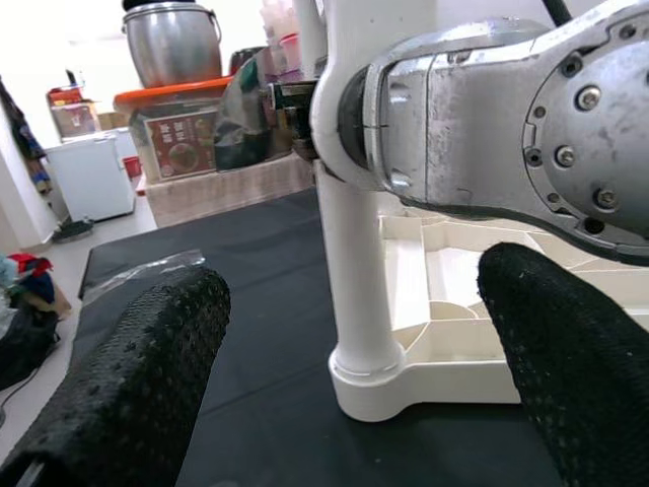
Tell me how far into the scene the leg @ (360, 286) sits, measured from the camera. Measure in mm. 249 mm
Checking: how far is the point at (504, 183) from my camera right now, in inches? 4.6 in
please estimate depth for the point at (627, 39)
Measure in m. 0.087 m
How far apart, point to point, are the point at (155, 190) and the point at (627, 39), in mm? 1251 mm
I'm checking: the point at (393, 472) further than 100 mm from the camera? yes
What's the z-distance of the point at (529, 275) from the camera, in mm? 84 mm
